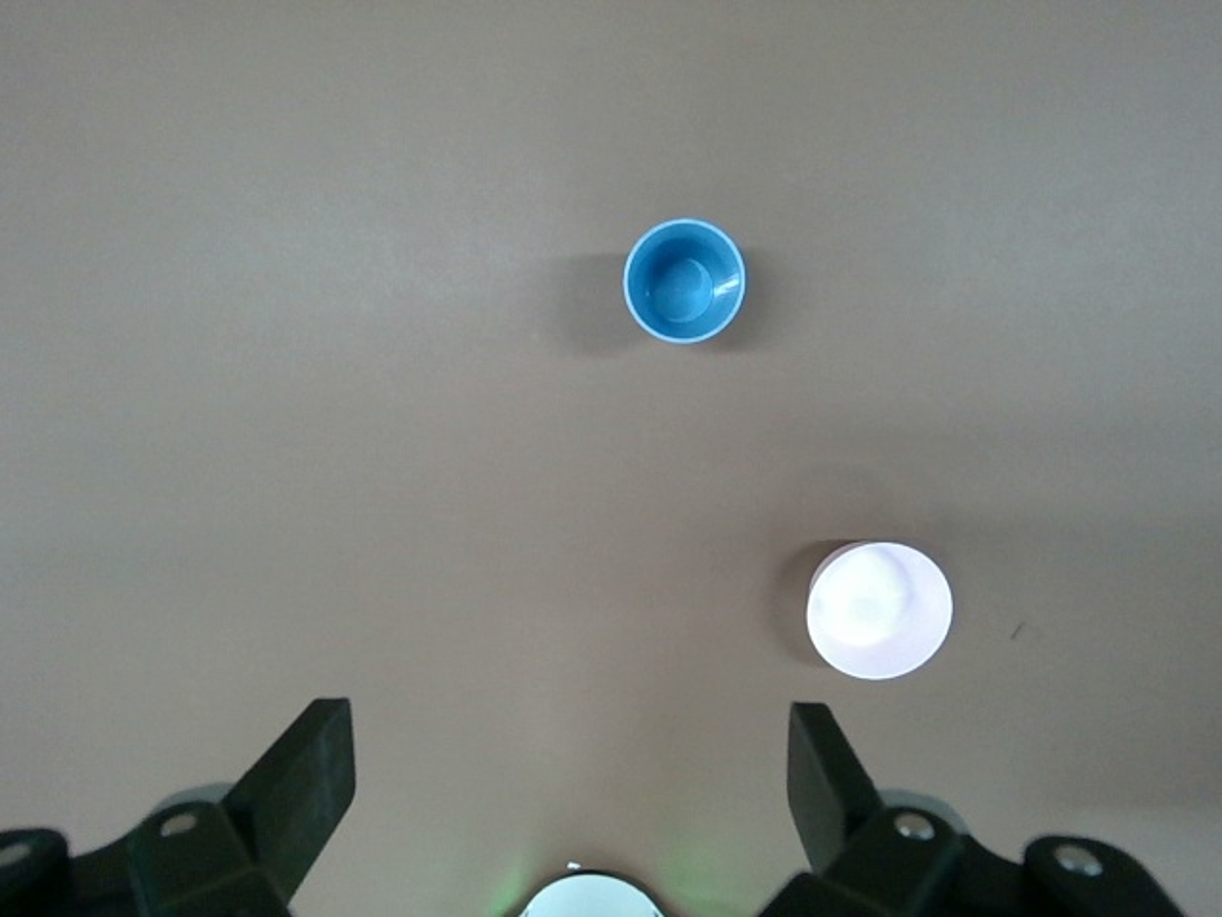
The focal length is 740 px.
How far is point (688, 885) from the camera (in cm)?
70.5
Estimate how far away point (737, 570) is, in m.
0.648
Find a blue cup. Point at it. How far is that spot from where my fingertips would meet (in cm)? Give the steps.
Where the fingertips would meet: pixel (570, 746), depth ≈ 16.4 cm
Blue cup: pixel (684, 272), depth ≈ 59.0 cm
Forward = object depth - fingertip depth = 59.0 - 16.4 = 42.6 cm
Right of the fingertips ≈ 6.4 cm
Down from the fingertips ≈ -21.7 cm
Straight-line distance = sqrt(forward^2 + right^2 + down^2) = sqrt(42.6^2 + 6.4^2 + (-21.7)^2) = 48.2 cm
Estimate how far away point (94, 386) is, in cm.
63.8
